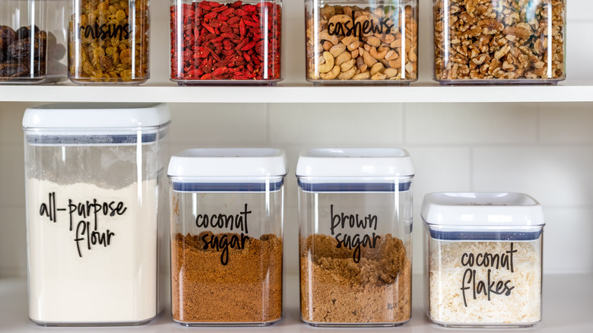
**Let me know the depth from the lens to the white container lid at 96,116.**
109.5 centimetres

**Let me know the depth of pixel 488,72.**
109.3 centimetres

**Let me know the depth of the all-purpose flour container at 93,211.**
110.1 centimetres

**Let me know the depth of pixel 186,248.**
111.0 centimetres

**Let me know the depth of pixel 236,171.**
109.7 centimetres

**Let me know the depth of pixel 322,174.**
110.0 centimetres

